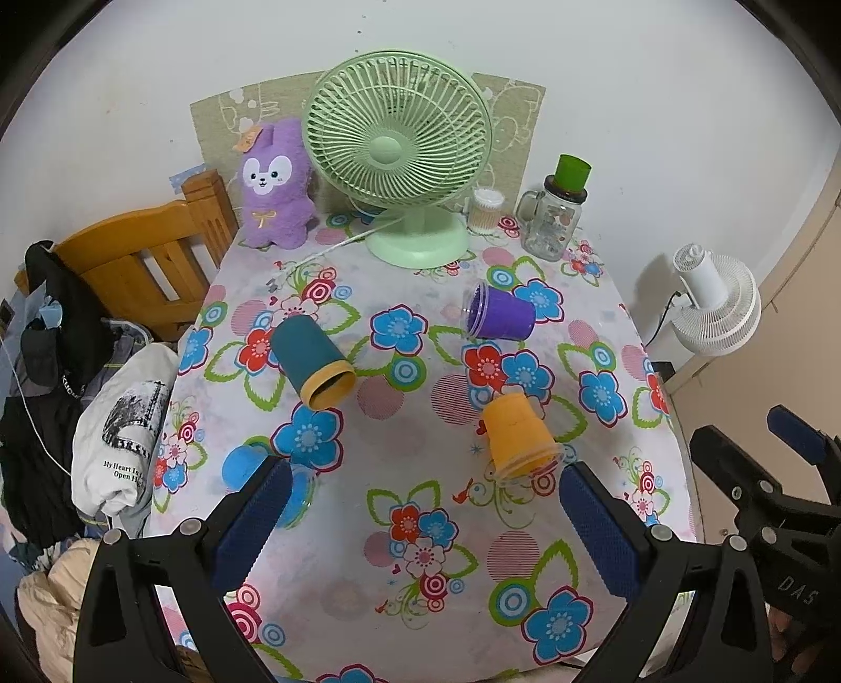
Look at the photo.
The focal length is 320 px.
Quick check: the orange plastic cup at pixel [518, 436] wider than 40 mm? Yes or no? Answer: yes
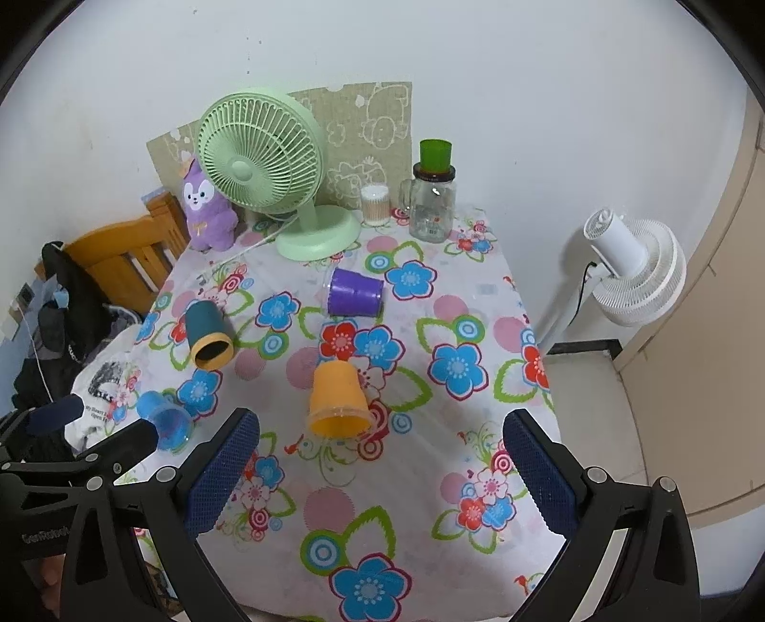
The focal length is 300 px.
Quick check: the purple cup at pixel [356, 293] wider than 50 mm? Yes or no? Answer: yes
